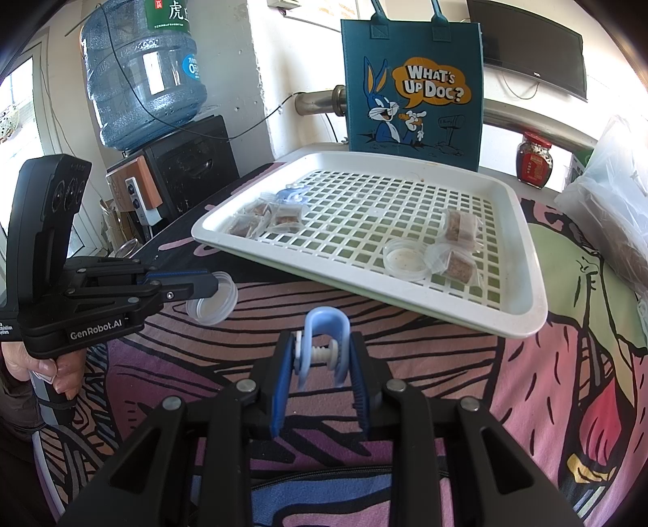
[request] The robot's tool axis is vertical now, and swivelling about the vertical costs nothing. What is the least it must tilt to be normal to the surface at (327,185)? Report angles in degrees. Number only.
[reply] 0
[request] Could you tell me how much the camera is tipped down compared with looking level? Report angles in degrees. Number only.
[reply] 40
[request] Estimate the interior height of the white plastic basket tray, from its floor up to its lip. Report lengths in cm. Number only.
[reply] 2.6
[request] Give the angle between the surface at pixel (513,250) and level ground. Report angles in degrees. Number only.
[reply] 71
